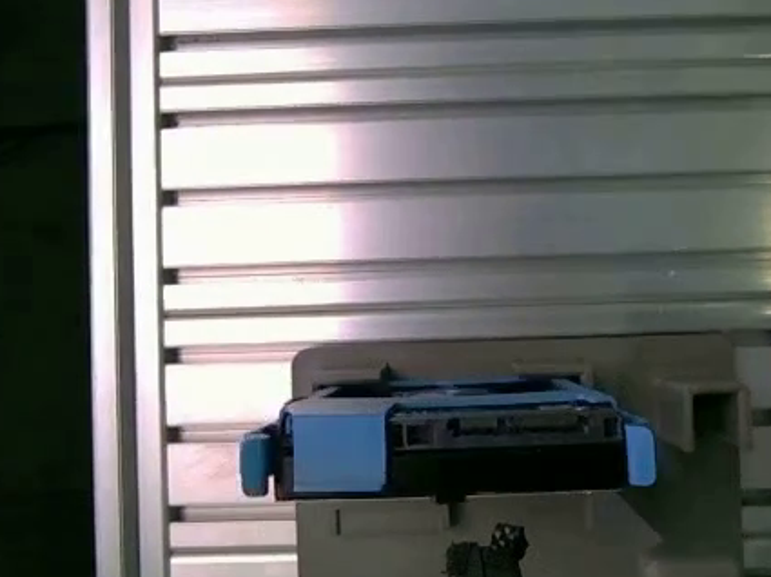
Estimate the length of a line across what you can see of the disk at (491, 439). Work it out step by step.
Actual size ≈ 11.2 cm
Edges: (239, 443), (651, 437)
Size in the image = √((651 − 239)² + (443 − 437)²) = 412 px
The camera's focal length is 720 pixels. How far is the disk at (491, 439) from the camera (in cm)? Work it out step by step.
Depth = focal length × actual size ÷ size in the image = 720 × 11.2 ÷ 412 = 19.6 cm
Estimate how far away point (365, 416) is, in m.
0.201
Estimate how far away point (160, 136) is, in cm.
36.4
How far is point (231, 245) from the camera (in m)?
0.361
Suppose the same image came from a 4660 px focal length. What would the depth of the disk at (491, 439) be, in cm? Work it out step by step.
Depth = focal length × actual size ÷ size in the image = 4660 × 11.2 ÷ 412 = 126.7 cm
